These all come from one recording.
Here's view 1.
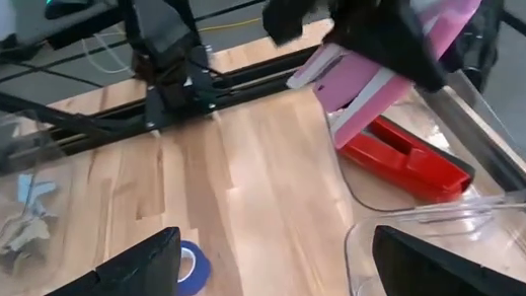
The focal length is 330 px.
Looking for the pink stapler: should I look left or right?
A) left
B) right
B
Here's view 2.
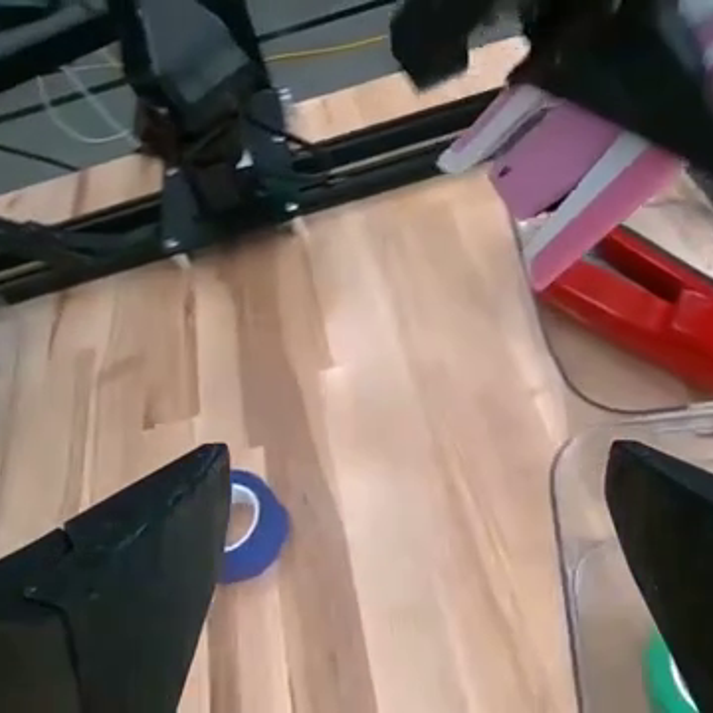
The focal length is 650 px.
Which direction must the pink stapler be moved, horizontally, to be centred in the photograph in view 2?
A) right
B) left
B
